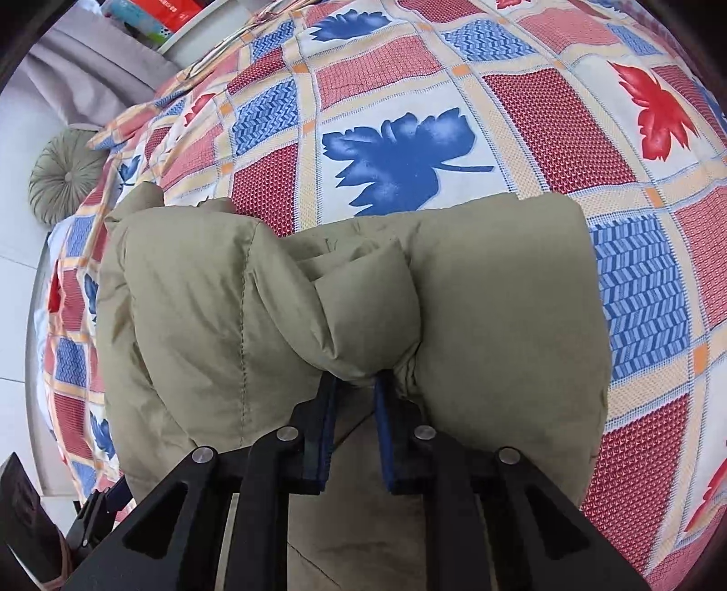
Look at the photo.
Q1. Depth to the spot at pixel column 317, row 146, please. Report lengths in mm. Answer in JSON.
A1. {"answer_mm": 243}

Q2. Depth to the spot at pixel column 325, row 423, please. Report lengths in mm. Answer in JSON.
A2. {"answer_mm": 84}

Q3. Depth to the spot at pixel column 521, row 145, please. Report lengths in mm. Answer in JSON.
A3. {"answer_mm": 160}

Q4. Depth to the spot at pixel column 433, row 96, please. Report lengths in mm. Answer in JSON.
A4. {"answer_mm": 199}

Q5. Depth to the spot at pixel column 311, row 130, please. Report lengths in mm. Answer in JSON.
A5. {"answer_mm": 253}

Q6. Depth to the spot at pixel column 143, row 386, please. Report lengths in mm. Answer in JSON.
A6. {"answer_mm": 128}

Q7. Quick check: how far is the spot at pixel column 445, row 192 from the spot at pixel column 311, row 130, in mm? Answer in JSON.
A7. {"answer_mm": 174}

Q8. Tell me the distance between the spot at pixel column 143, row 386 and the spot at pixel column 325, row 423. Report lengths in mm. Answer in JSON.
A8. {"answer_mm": 126}

